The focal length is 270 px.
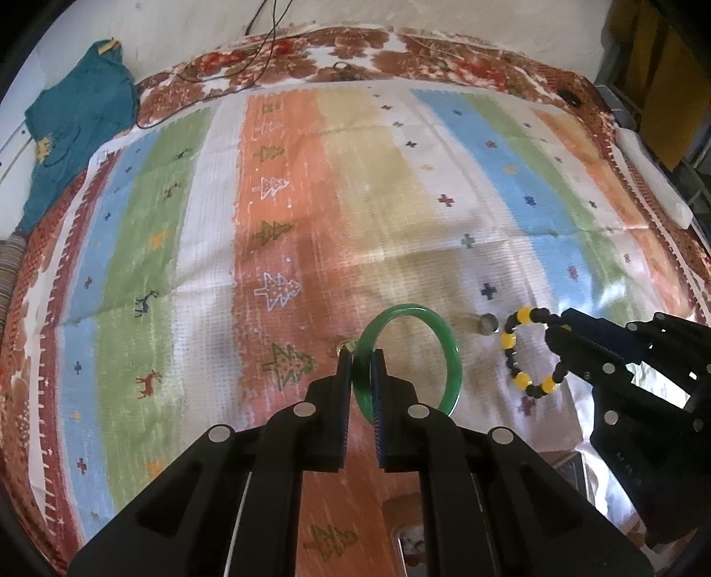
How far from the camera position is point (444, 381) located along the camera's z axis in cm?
21.0

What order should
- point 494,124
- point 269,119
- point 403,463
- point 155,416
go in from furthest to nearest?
point 494,124 > point 269,119 > point 155,416 > point 403,463

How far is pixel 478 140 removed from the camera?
1.191ft

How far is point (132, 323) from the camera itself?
0.672ft

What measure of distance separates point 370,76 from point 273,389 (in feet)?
2.010

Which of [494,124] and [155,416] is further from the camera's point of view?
[494,124]

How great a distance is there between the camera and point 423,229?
0.269 m

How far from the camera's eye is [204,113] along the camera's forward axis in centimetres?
36.7

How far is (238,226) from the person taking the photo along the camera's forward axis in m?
0.261

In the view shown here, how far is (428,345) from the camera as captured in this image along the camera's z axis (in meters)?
0.222

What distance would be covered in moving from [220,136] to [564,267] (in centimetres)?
51.0

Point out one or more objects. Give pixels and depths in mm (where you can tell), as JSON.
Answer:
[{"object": "green bangle", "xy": [449, 355]}, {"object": "bead bracelet", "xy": [522, 351]}, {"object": "striped bedspread", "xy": [400, 187], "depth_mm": 295}]

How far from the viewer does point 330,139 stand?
13.01 inches

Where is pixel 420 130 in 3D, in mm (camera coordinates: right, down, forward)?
(92, -248, 357)

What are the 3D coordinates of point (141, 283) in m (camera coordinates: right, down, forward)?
(-0.235, -0.010, 0.223)

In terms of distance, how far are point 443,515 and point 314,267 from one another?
0.225 metres

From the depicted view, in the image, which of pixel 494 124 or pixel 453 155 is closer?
pixel 453 155

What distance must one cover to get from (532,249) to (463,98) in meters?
0.404
